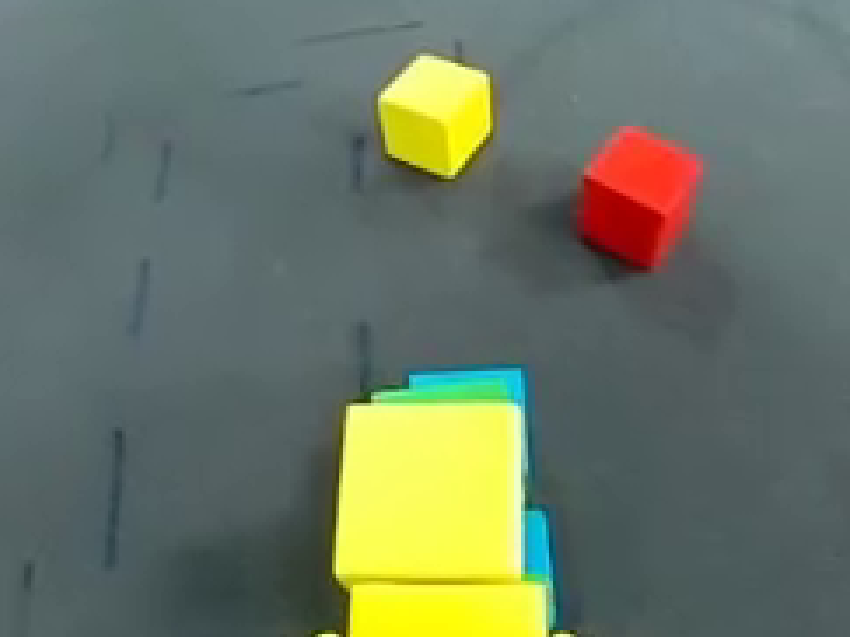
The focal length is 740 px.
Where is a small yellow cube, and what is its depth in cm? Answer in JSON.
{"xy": [428, 470], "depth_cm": 12.1}
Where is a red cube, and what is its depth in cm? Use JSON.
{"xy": [638, 190], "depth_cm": 22.5}
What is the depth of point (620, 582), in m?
0.196
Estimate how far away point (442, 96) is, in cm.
25.3
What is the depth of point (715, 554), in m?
0.197
